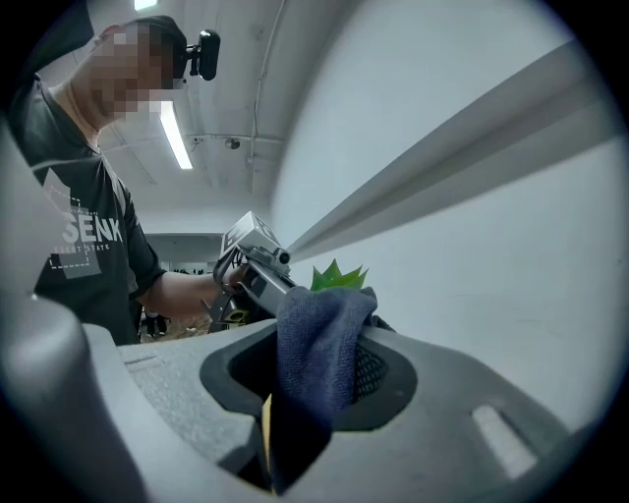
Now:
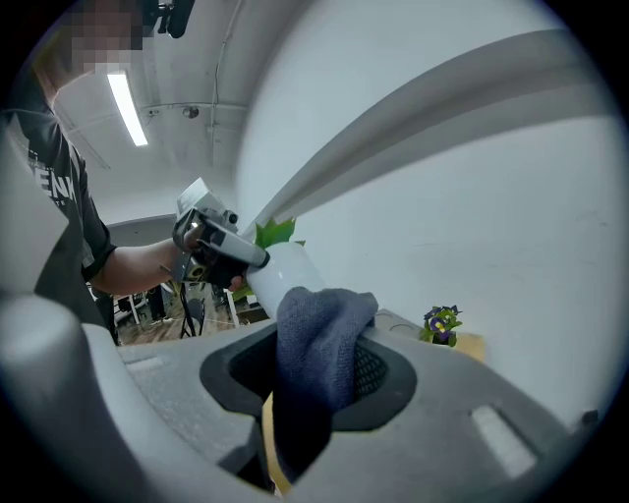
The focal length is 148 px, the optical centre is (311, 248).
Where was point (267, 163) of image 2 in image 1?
[303, 198]
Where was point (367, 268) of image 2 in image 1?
[397, 314]
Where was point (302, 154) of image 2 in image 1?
[336, 194]
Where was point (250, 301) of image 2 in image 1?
hidden
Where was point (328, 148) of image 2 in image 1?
[362, 191]
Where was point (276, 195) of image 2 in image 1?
[310, 229]
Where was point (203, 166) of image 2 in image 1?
[243, 193]
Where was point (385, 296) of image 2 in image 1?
hidden
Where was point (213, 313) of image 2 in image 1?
hidden
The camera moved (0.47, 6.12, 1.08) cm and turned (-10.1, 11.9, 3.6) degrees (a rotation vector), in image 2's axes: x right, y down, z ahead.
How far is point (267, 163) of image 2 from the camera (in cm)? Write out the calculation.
Same point in image 1: (303, 198)
Lens distortion: too large to triangulate
Depth by eye ≈ 98.8 cm
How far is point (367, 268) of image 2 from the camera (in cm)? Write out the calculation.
Same point in image 1: (397, 314)
Lens distortion: too large to triangulate
Depth by eye ≈ 63.6 cm
